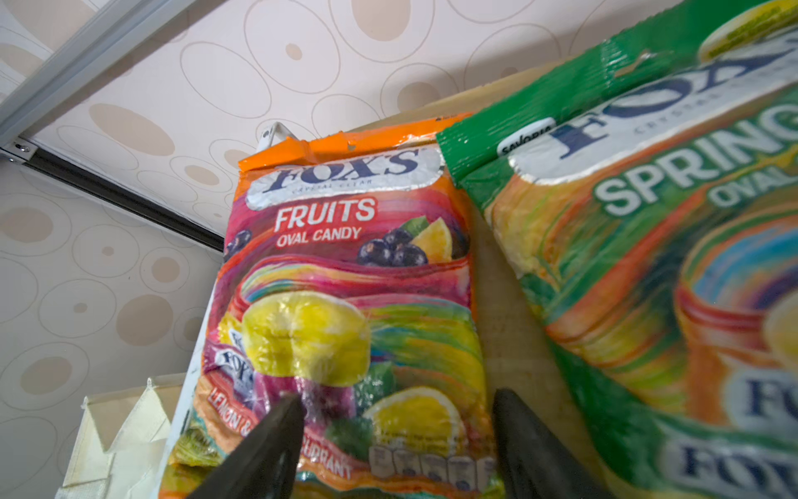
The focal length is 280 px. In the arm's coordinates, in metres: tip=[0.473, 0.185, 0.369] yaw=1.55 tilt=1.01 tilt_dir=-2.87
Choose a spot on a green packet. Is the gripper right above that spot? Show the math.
Green packet: pixel (647, 217)
Where the gripper would land: (395, 406)
Offset right in the picture ≈ 0.078 m
Offset up in the picture ≈ 0.040 m
Picture right, in the arm's axes = (cos(yaw), sin(yaw)) = (cos(1.55), sin(1.55)) = (0.021, 1.000)
Picture up, in the arm's axes = (-sin(yaw), cos(yaw)) = (-1.000, 0.021)
Move = offset right × picture right + offset up × picture up = 0.078 × (0.021, 1.000) + 0.040 × (-1.000, 0.021) = (-0.038, 0.079) m
Target = tip + move = (0.473, 0.185) + (-0.038, 0.079) = (0.435, 0.264) m
Length of the move = √((-0.038)² + 0.079²) = 0.088 m
Lined up (within 0.02 m)? 0.088 ≥ 0.02, so no
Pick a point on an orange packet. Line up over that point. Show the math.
Orange packet: pixel (346, 267)
Where the gripper would land: (395, 406)
Offset right in the picture ≈ -0.011 m
Offset up in the picture ≈ 0.043 m
Picture right, in the arm's axes = (cos(yaw), sin(yaw)) = (cos(1.55), sin(1.55)) = (0.021, 1.000)
Picture up, in the arm's axes = (-sin(yaw), cos(yaw)) = (-1.000, 0.021)
Move = offset right × picture right + offset up × picture up = -0.011 × (0.021, 1.000) + 0.043 × (-1.000, 0.021) = (-0.043, -0.010) m
Target = tip + move = (0.473, 0.185) + (-0.043, -0.010) = (0.430, 0.175) m
Length of the move = √((-0.043)² + (-0.010)²) = 0.044 m
Already lined up (within 0.02 m)? 0.044 ≥ 0.02, so no
